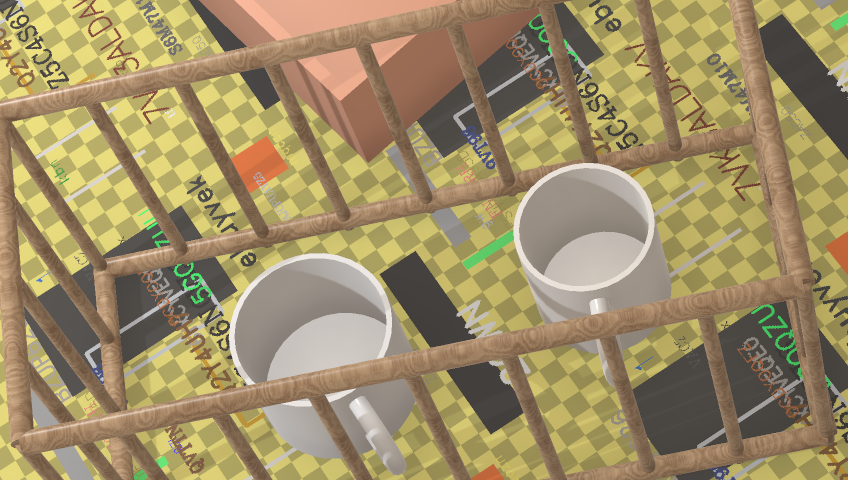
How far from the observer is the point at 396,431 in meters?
1.526

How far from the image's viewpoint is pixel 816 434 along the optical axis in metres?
1.467

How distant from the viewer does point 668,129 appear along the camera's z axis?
5.019 ft

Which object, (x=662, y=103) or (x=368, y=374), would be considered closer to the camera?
(x=368, y=374)

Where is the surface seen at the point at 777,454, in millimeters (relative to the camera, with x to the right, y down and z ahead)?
(184, 112, 1472)

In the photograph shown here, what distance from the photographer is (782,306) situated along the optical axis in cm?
151.6

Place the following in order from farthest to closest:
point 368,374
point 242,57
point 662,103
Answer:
point 662,103 → point 242,57 → point 368,374

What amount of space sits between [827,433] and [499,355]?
23.2 cm

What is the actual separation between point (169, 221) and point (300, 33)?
0.521 feet

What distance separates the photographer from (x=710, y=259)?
153.5cm

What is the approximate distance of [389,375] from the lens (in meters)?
1.319

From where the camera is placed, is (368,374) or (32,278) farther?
(32,278)

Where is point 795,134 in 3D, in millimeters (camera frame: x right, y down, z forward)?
(205, -58, 1558)

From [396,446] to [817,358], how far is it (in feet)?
0.751

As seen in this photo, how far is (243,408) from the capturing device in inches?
52.28

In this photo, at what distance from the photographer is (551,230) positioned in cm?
152.6

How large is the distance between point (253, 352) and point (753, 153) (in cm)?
29.6
